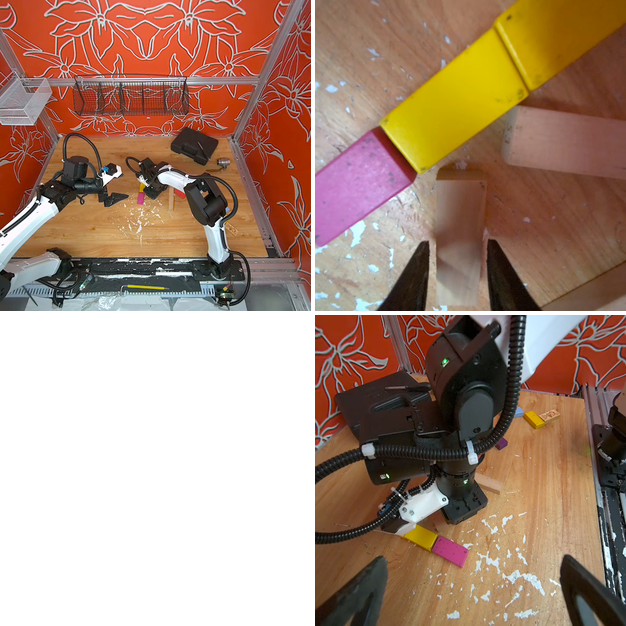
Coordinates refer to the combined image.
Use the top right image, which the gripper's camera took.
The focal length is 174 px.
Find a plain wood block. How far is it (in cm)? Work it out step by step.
Position in the image: (460, 229)
Endpoints: (434, 236), (483, 237)
Apparent size = √((483 - 434)² + (237 - 236)²) = 49 px
True size ≈ 2.4 cm
Distance from the camera = focal length × true size / apparent size = 174 × 2.4 / 49 = 8.5 cm
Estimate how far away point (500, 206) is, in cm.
10.0
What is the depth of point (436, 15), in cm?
7.5
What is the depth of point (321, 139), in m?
0.089
